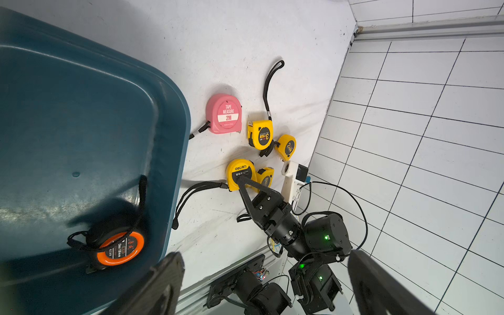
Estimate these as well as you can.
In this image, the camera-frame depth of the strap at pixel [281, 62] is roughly 363 mm.
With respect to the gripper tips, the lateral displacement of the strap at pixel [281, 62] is 47 mm right.
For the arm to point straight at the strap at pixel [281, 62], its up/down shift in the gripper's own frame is 87 mm up.
